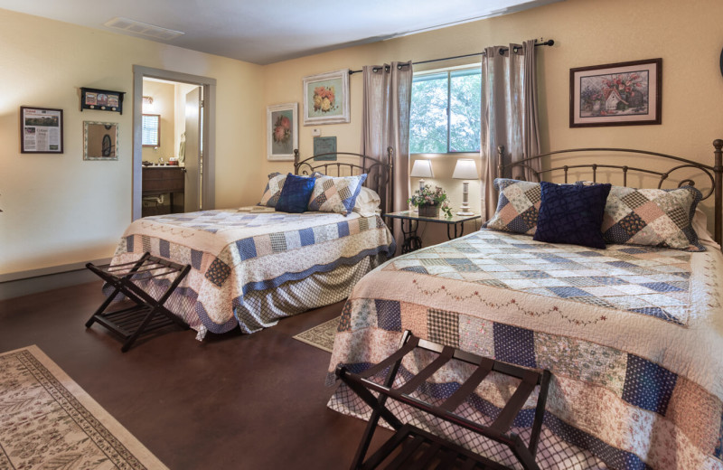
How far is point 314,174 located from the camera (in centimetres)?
459

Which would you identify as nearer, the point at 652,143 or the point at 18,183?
the point at 652,143

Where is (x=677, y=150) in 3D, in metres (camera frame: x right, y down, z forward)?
(2.28, -0.61, 3.15)

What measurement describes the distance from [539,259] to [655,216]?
0.93 metres

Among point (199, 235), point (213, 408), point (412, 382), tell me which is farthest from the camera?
point (199, 235)

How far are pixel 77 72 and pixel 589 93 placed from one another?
473 centimetres

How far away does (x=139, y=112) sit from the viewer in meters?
4.75

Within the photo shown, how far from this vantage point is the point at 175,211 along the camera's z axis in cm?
728

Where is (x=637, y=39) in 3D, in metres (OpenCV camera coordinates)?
(2.06, -1.46, 3.26)

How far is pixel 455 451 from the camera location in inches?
66.8

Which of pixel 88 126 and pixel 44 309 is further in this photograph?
pixel 88 126

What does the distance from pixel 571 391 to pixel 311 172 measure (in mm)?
4307

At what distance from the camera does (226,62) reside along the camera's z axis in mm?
5480

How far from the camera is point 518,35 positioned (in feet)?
12.4

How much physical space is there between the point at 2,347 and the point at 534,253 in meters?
3.26

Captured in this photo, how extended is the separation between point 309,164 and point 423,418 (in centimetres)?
402

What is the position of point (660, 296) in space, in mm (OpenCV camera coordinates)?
(1131, 231, 1652)

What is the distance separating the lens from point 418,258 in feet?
7.34

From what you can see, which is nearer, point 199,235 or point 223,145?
point 199,235

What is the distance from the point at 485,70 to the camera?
12.7 feet

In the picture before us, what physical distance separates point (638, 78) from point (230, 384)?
3.52m

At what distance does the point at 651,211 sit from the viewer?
8.70 feet

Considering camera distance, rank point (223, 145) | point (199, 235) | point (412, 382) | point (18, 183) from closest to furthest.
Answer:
point (412, 382), point (199, 235), point (18, 183), point (223, 145)
